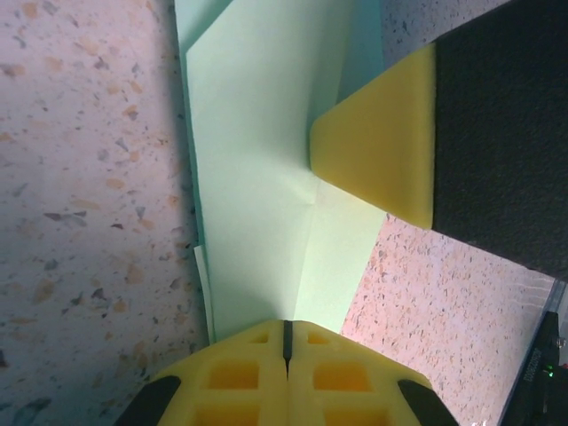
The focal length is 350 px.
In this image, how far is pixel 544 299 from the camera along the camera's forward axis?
38.3 cm

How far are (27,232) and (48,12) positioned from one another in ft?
0.13

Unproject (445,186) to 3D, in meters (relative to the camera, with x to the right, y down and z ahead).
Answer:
(0.031, -0.005, 0.065)

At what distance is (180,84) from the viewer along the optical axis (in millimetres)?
80

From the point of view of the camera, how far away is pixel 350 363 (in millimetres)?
69

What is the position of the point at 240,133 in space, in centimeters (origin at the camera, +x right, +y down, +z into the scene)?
(-1.1, -2.1, 9.0)

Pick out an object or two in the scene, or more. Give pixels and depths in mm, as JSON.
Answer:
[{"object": "tabletop", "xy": [90, 222], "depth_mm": 68}]

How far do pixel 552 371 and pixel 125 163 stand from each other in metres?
0.41

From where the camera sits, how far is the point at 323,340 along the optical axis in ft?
0.26

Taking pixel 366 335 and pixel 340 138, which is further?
pixel 366 335

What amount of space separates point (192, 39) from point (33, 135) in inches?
1.57

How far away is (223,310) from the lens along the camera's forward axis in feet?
0.29

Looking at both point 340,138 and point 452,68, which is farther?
point 340,138

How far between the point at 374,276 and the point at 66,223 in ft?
0.36

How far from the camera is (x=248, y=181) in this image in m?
0.09

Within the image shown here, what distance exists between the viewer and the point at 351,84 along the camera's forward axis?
0.403ft

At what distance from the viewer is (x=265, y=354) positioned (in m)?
0.07

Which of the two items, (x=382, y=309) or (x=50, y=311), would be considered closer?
(x=50, y=311)
